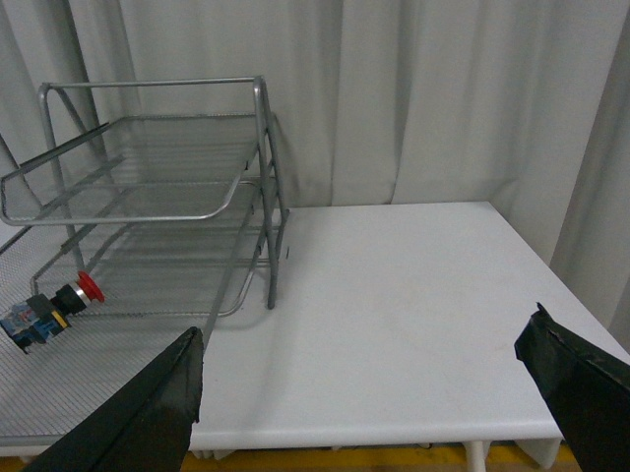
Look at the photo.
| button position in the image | (49,308) |
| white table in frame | yes |
